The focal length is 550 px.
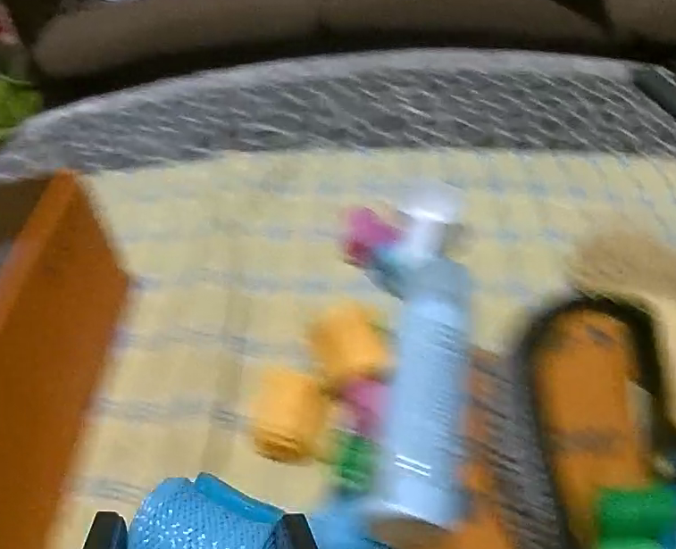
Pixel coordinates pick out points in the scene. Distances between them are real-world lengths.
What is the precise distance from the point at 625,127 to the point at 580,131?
0.177 feet

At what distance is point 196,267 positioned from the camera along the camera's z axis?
1.089ft

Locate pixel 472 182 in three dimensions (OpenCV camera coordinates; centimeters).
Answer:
(9.6, -6.6, 37.6)

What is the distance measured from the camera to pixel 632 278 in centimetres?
29.4

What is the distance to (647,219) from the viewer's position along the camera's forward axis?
336mm

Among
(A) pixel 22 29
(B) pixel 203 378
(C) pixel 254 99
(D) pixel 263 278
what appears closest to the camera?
(B) pixel 203 378

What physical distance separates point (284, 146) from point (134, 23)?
74.7cm

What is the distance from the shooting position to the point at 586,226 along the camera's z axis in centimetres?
33.4

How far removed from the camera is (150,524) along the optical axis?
0.107 meters

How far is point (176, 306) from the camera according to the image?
1.012 feet

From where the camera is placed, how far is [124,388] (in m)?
0.268

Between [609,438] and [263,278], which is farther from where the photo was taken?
[263,278]

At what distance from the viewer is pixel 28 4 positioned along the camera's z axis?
3.283 feet

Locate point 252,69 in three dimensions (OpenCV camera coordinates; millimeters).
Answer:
(-83, -232, 582)

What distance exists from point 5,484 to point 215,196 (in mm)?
260

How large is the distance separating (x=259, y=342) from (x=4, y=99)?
4.014ft

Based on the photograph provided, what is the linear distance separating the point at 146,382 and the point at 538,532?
0.667 ft

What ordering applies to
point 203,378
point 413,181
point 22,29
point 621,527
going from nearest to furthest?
1. point 621,527
2. point 203,378
3. point 413,181
4. point 22,29

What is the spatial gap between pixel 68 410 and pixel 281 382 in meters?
0.102

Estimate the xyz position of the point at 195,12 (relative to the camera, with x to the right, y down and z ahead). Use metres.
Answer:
(-0.239, -0.515, 0.952)

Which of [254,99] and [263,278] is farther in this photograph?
[254,99]

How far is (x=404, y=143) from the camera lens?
16.68 inches

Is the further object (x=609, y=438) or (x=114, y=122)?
(x=114, y=122)
